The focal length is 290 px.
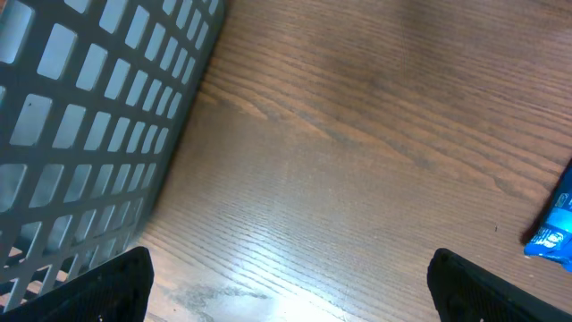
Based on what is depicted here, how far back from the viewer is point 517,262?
282mm

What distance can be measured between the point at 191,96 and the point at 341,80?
16.9 centimetres

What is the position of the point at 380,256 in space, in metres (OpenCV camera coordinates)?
(0.095, 0.098, 0.300)

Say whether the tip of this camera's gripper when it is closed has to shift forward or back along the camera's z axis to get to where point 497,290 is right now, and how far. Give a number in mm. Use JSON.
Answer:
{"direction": "back", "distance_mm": 29}

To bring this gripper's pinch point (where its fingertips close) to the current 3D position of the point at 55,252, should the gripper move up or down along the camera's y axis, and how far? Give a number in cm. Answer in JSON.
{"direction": "down", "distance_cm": 3.1}

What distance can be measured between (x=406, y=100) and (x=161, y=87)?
24.3 cm

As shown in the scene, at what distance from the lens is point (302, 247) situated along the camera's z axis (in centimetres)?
31.2

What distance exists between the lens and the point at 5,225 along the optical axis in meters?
0.16

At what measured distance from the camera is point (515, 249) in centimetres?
28.3

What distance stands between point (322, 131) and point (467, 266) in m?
0.24

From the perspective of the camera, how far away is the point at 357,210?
305 millimetres

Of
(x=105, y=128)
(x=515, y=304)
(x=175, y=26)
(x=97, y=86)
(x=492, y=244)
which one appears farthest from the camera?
(x=492, y=244)

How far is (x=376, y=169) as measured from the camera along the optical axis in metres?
0.30

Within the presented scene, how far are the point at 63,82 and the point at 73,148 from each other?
0.05 metres

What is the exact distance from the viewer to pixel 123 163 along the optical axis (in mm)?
253

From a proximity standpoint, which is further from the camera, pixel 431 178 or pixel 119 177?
pixel 431 178

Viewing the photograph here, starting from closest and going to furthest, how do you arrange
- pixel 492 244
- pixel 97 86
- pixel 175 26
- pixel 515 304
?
pixel 515 304 → pixel 97 86 → pixel 175 26 → pixel 492 244

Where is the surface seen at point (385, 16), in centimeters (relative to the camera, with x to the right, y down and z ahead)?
(10.5, -15.6, 31.0)

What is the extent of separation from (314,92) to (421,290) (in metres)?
0.23

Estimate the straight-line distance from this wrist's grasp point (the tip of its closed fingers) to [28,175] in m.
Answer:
0.17

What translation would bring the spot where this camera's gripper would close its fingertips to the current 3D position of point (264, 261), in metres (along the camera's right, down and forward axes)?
(-0.025, 0.075, 0.222)

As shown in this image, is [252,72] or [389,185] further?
[252,72]

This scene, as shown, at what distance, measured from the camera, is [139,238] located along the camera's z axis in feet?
1.11

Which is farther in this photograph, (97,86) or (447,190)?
(447,190)

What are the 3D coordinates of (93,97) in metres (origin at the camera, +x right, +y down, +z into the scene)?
(-0.130, -0.043, 0.192)

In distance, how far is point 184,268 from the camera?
33.0cm

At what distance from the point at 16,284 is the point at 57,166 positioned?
7.7 cm
